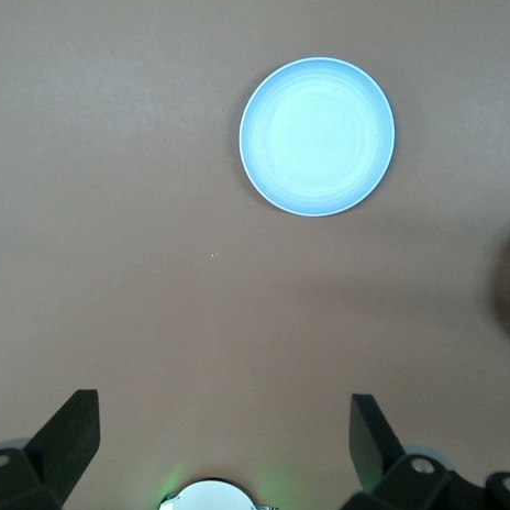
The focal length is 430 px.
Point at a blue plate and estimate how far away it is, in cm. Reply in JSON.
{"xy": [318, 135], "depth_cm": 56.5}
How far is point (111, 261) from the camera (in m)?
0.634
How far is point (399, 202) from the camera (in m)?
0.587
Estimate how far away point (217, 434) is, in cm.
69.7
